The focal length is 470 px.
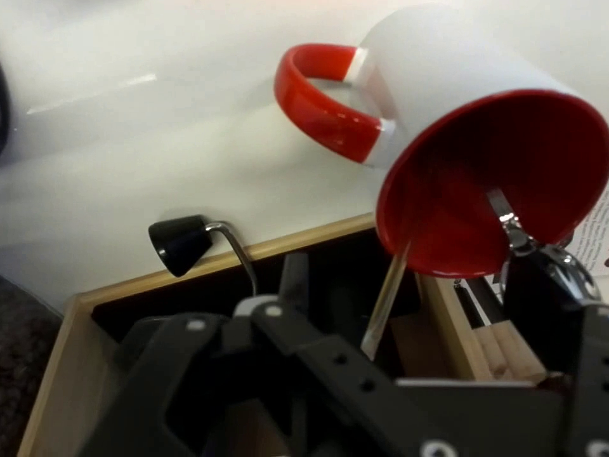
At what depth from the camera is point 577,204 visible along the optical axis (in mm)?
180

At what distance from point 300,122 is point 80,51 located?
13.2 cm

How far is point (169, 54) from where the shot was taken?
0.238 meters

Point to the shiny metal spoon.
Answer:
(509, 223)

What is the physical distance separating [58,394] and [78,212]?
112mm

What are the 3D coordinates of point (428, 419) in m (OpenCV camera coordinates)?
(0.020, 0.031, 0.074)

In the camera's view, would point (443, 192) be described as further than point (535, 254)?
Yes

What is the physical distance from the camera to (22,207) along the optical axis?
0.963 feet

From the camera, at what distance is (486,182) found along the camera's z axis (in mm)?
212

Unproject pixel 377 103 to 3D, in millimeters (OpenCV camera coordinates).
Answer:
(30, -52, 193)

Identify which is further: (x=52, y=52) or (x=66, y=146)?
(x=66, y=146)

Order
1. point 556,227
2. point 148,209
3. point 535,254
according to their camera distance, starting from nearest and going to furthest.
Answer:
point 535,254 → point 556,227 → point 148,209

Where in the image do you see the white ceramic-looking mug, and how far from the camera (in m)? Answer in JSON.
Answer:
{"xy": [469, 133], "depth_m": 0.215}

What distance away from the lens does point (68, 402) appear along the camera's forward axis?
0.291 metres

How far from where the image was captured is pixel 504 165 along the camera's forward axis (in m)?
0.206

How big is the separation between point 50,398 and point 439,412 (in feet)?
0.890

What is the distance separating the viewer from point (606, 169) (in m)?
0.164

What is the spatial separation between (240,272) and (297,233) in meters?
0.049

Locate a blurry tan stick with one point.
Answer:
(383,308)

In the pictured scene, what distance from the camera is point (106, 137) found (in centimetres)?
26.6
